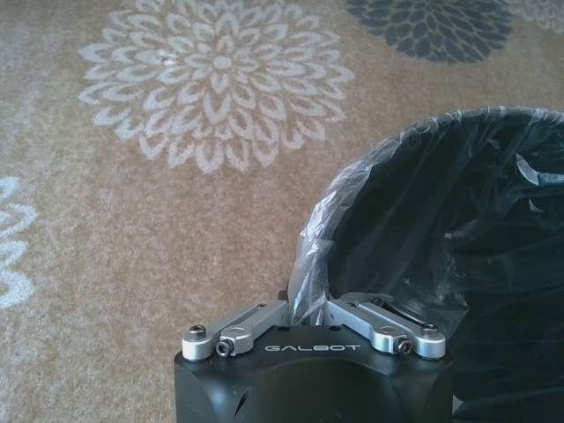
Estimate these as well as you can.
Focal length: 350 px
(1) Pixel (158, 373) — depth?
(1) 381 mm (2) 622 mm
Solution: 1
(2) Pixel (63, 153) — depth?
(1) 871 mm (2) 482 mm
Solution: 2
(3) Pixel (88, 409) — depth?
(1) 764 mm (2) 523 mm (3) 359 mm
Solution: 3
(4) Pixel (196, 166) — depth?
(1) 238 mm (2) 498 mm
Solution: 2
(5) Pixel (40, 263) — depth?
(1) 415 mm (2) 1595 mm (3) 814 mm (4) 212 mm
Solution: 1
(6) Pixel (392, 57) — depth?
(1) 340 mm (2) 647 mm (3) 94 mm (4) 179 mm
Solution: 2
